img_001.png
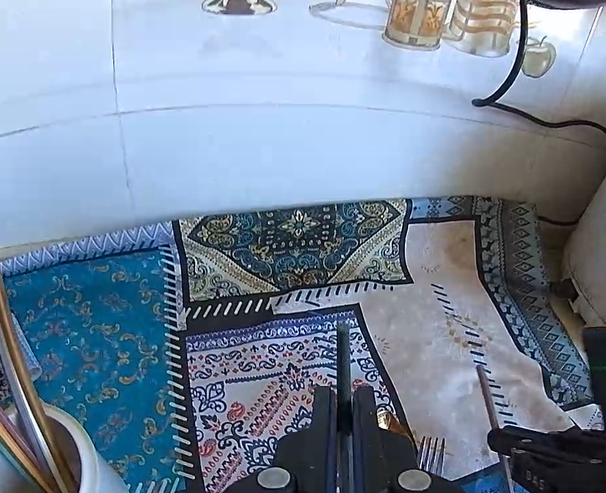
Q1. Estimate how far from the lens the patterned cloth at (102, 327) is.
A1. 13.7 inches.

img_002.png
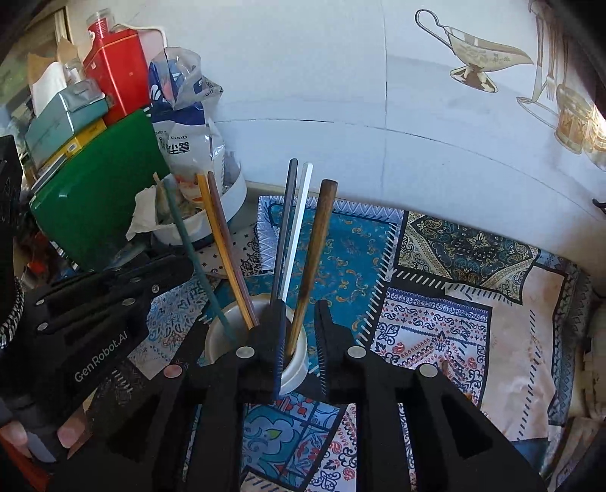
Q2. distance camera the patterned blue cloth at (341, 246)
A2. 13.9 inches.

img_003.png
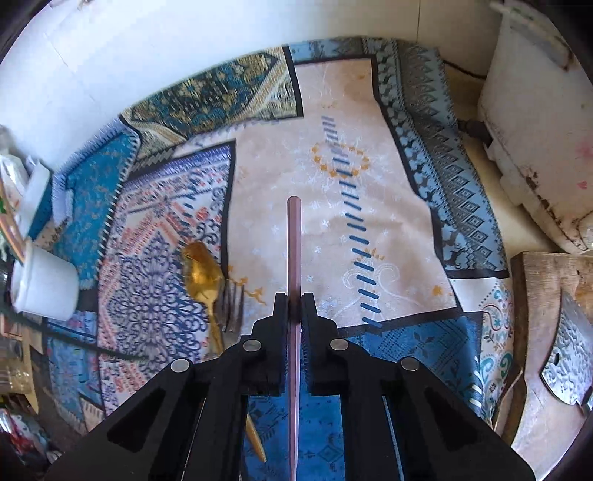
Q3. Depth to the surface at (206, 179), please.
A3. 8.3 inches.

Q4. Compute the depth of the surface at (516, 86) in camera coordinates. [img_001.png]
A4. 13.6 inches.

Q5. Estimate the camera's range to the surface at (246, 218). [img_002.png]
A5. 16.0 inches.

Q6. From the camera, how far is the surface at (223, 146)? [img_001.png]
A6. 13.7 inches.

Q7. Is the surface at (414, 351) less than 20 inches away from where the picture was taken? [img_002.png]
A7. Yep.

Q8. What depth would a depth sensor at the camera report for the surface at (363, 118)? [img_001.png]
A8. 14.0 inches.

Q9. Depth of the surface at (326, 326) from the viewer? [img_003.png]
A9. 3.6 inches.

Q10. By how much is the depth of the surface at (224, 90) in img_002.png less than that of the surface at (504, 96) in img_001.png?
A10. 2.8 inches.

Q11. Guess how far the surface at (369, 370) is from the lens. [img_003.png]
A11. 2.5 inches.

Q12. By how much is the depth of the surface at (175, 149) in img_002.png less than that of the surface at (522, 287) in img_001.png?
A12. 7.2 inches.

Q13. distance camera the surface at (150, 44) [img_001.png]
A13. 10.7 inches.

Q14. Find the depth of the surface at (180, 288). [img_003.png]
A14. 6.8 inches.

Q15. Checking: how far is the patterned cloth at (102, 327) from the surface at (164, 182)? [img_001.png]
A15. 5.8 inches.

